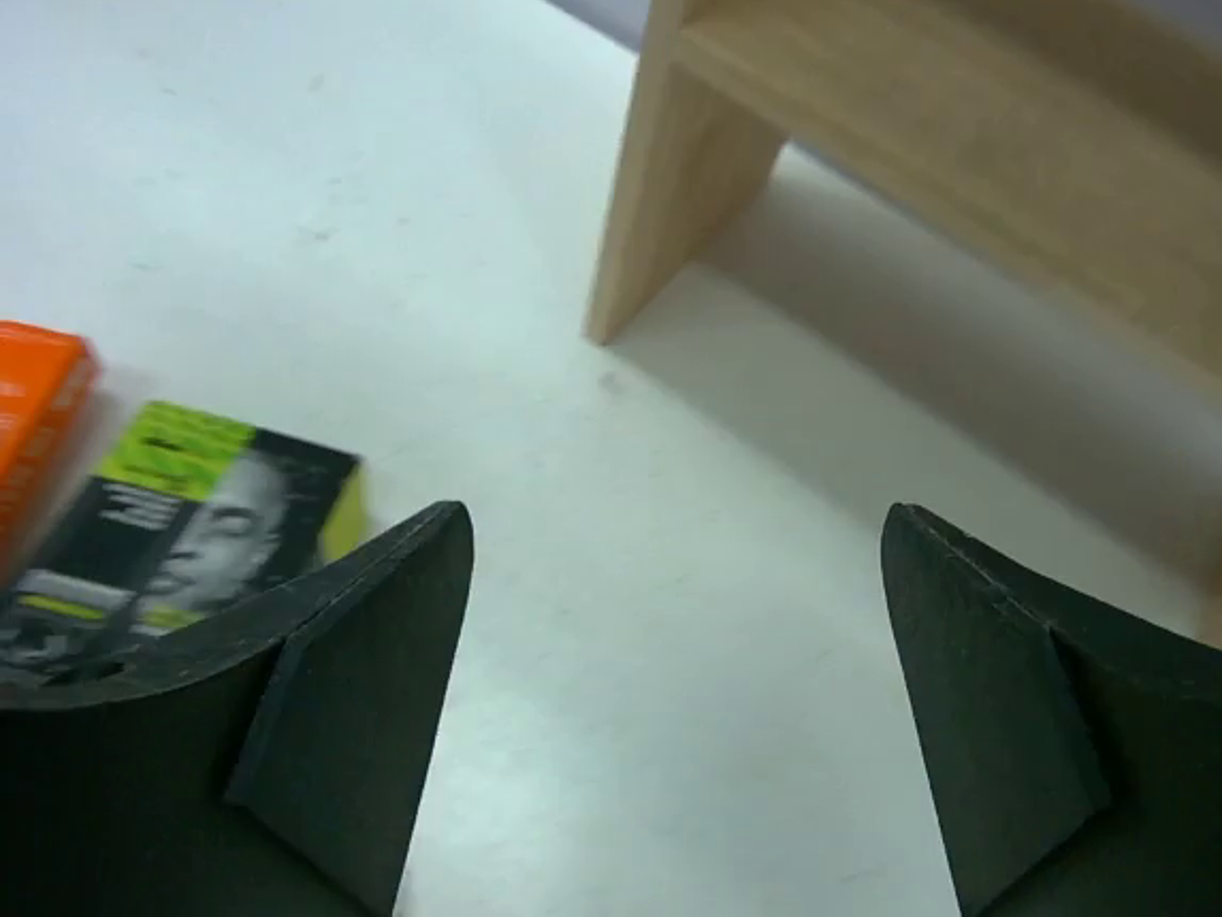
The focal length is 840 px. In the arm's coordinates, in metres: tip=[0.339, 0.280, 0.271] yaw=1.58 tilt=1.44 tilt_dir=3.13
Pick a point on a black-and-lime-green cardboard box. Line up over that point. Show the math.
Black-and-lime-green cardboard box: at (205, 510)
Spot straight below the gripper: (545, 761)
Gap right in the image ≈ -0.149 m
Gap up in the image ≈ 0.078 m
Image right, in the arm's axes = (cos(yaw), sin(yaw)) = (cos(1.58), sin(1.58)) = (-0.009, 1.000)
Image up, in the arm's axes = (-sin(yaw), cos(yaw)) = (-1.000, -0.009)
Move = gap right × image right + gap up × image up = -0.149 × (-0.009, 1.000) + 0.078 × (-1.000, -0.009) = (-0.077, -0.150) m
Target = tip + move = (0.339, 0.280) + (-0.077, -0.150) = (0.262, 0.130) m
Distance to move = √((-0.077)² + (-0.150)²) = 0.169 m
Lined up already (within 0.02 m)? 0.169 ≥ 0.02, so no
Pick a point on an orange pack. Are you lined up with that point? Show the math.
Orange pack: at (45, 363)
Spot straight below the gripper: (545, 761)
Gap right in the image ≈ -0.239 m
Gap up in the image ≈ 0.147 m
Image right, in the arm's axes = (cos(yaw), sin(yaw)) = (cos(1.58), sin(1.58)) = (-0.009, 1.000)
Image up, in the arm's axes = (-sin(yaw), cos(yaw)) = (-1.000, -0.009)
Move = gap right × image right + gap up × image up = -0.239 × (-0.009, 1.000) + 0.147 × (-1.000, -0.009) = (-0.145, -0.240) m
Target = tip + move = (0.339, 0.280) + (-0.145, -0.240) = (0.194, 0.040) m
Distance to move = √((-0.145)² + (-0.240)²) = 0.280 m
Lined up (within 0.02 m)? 0.280 ≥ 0.02, so no
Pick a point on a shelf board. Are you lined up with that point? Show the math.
Shelf board: at (1154, 212)
Spot straight below the gripper: (545, 761)
Gap right in the image ≈ 0.198 m
Gap up in the image ≈ 0.166 m
Image right, in the arm's axes = (cos(yaw), sin(yaw)) = (cos(1.58), sin(1.58)) = (-0.009, 1.000)
Image up, in the arm's axes = (-sin(yaw), cos(yaw)) = (-1.000, -0.009)
Move = gap right × image right + gap up × image up = 0.198 × (-0.009, 1.000) + 0.166 × (-1.000, -0.009) = (-0.168, 0.197) m
Target = tip + move = (0.339, 0.280) + (-0.168, 0.197) = (0.171, 0.477) m
Distance to move = √((-0.168)² + 0.197²) = 0.259 m
Lined up (within 0.02 m)? 0.259 ≥ 0.02, so no
